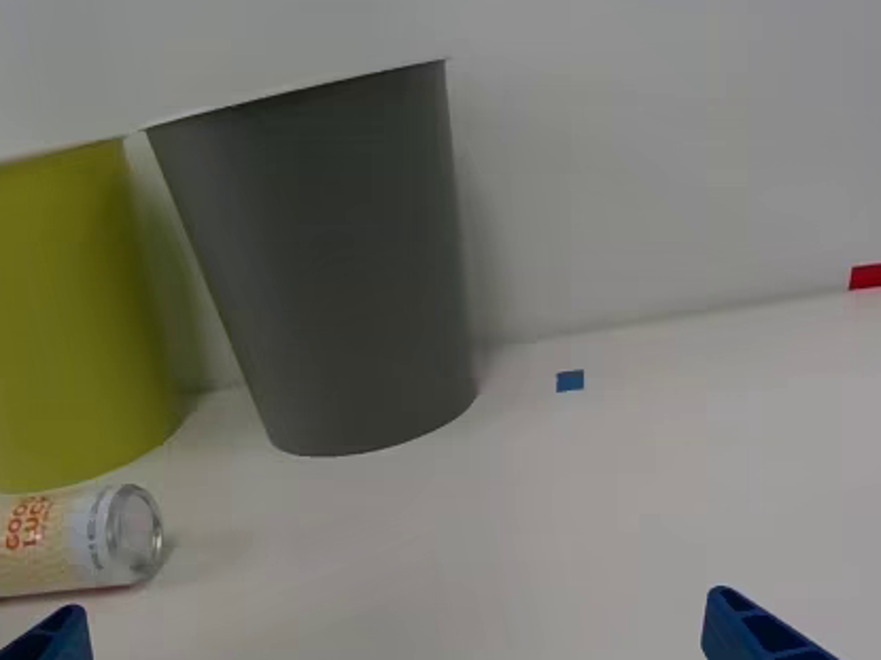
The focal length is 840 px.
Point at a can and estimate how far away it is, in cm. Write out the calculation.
Pixel: (47, 540)
Opposite edges: (35, 495), (52, 596)
Size in pixels = sqrt((52 - 35)**2 + (596 - 495)**2) = 102 px
Actual size ~ 5.4 cm
Depth = focal length * actual size / size in pixels = 840 * 5.4 / 102 = 44.5 cm
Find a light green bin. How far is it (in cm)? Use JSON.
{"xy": [30, 317], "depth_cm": 55.9}
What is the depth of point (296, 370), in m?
0.53
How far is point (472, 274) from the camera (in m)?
0.68
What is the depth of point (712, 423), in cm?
48.1
